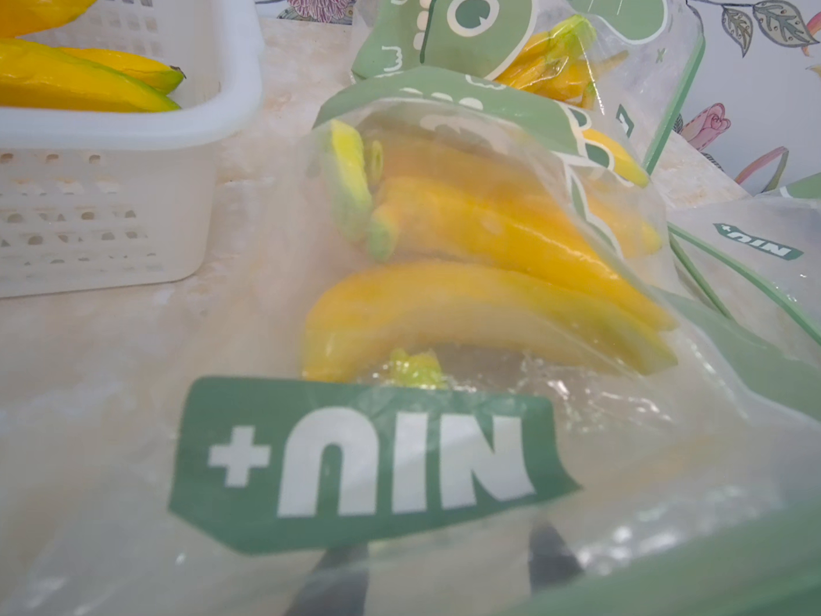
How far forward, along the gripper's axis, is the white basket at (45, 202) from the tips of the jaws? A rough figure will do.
around 7 centimetres

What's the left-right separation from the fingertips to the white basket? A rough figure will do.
left: 14 centimetres

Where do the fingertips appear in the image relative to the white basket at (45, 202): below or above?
below

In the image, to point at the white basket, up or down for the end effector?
up

